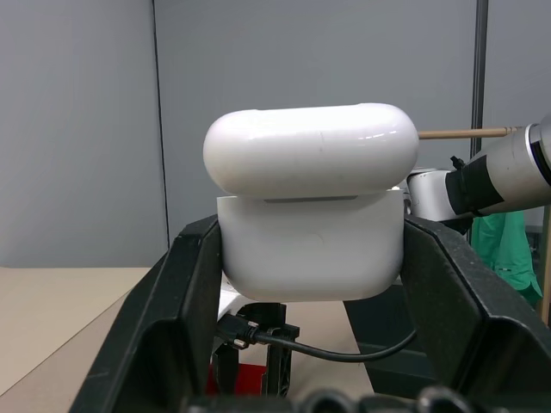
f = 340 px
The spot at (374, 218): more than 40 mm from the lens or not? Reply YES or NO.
YES
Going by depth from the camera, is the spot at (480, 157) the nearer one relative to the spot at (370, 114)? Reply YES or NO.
NO
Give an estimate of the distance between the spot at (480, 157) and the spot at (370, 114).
291 mm
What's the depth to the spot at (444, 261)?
70 mm
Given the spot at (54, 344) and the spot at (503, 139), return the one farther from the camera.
The spot at (54, 344)
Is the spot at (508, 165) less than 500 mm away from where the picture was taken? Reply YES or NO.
YES
